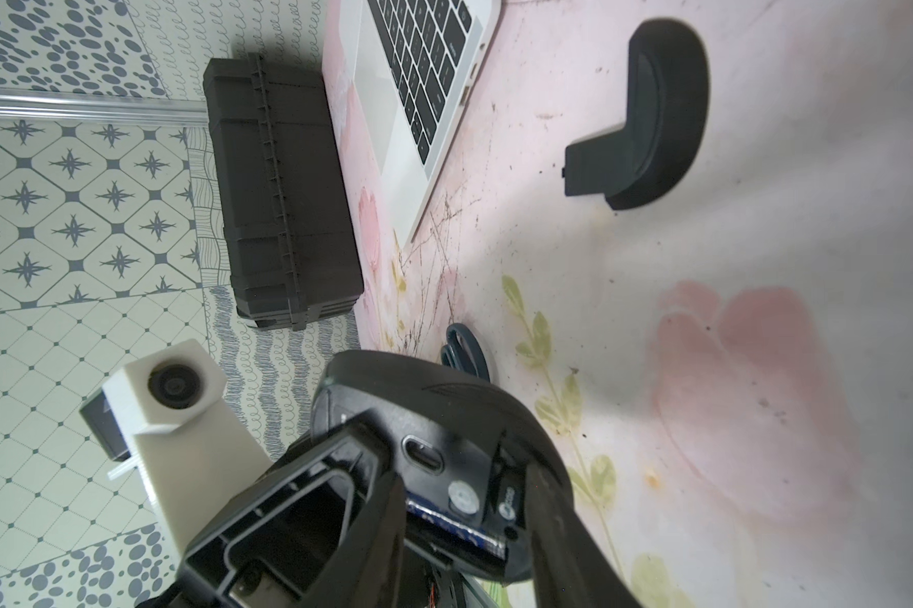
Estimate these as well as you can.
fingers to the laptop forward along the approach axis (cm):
23.8
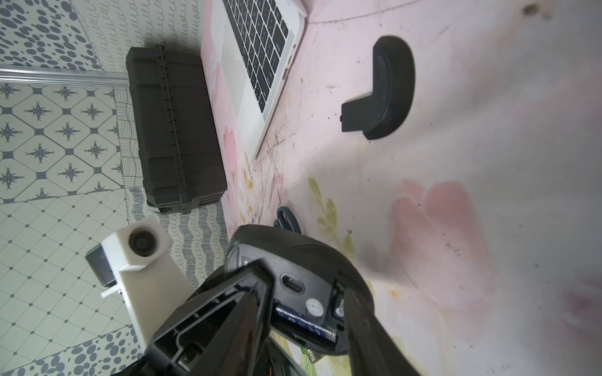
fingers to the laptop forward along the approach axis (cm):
24.2
